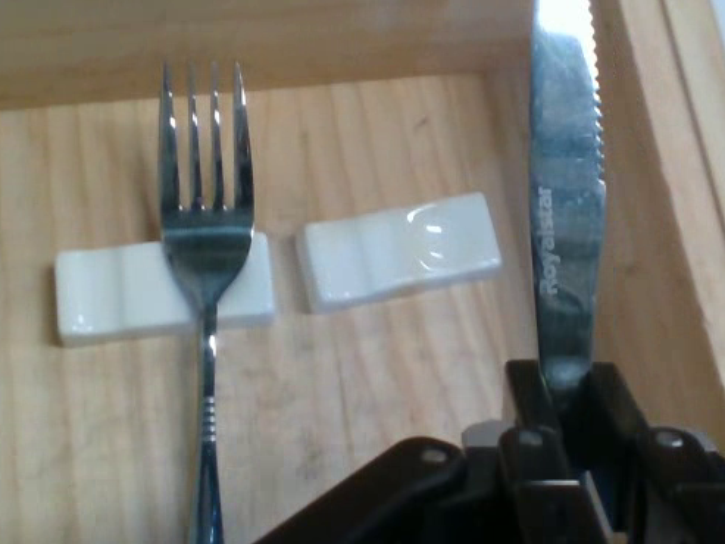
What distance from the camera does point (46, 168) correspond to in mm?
343

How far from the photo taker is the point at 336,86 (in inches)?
14.37

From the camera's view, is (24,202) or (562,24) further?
(24,202)

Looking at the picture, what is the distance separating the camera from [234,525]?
1.033ft

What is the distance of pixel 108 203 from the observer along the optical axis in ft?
1.119

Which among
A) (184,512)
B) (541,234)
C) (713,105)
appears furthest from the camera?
(184,512)

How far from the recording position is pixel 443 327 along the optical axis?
13.52 inches

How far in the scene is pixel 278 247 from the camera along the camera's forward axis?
0.343m

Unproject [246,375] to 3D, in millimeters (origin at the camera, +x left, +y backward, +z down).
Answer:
(43, -329, 38)

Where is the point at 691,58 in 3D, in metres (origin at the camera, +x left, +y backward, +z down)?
(-0.107, -0.287, -0.070)

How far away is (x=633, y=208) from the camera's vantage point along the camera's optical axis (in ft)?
0.979

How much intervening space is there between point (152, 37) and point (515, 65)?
14.9 cm

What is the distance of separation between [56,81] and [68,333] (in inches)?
3.68

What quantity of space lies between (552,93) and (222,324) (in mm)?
181

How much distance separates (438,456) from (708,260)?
166 mm

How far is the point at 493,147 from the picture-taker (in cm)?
36.5

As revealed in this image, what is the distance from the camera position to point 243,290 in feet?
1.057

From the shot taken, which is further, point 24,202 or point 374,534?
point 24,202

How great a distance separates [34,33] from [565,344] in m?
0.217

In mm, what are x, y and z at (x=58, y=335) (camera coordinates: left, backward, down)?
(108, -325, 23)

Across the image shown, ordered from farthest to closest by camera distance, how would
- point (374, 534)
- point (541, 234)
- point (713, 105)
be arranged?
1. point (713, 105)
2. point (541, 234)
3. point (374, 534)

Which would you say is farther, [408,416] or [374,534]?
[408,416]

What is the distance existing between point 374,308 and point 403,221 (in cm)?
3.5
